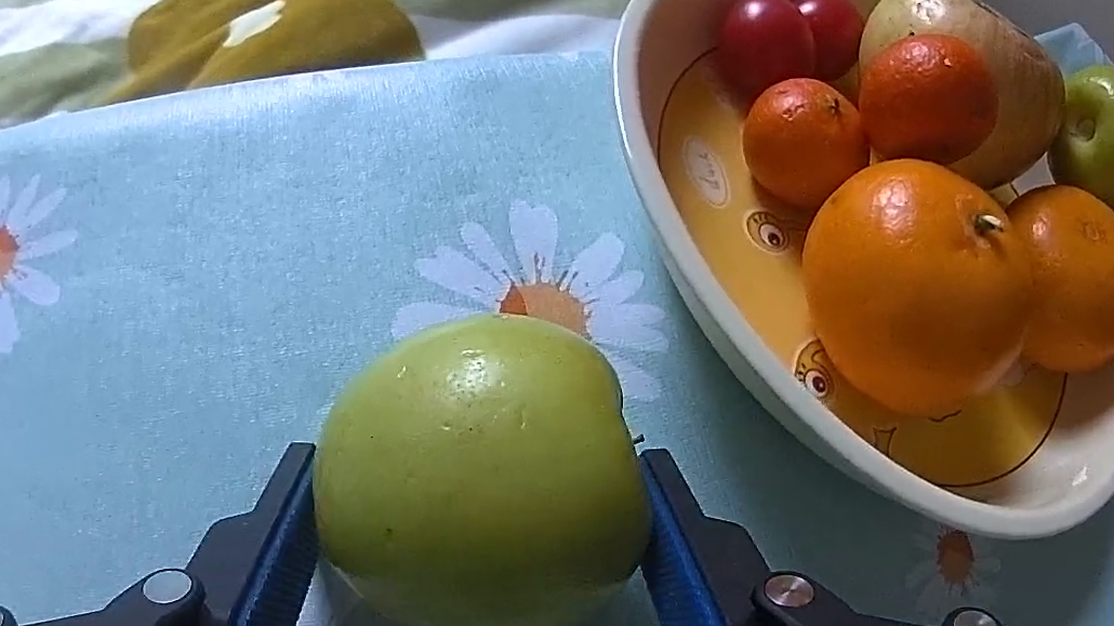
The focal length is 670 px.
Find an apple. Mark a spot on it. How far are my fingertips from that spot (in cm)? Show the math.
Where the fingertips would meet: at (480, 463), depth ≈ 13.1 cm
Apple: at (481, 479), depth ≈ 8.5 cm
Forward = object depth − fingertip depth = 8.5 − 13.1 = -4.6 cm
Right of the fingertips ≈ 0.0 cm
Down from the fingertips ≈ -1.0 cm
Distance = √(forward² + right² + down²) = √((-4.6)² + 0.0² + (-1.0)²) = 4.7 cm
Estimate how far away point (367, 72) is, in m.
0.19
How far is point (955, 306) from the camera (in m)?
0.11
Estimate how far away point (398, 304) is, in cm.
15.1
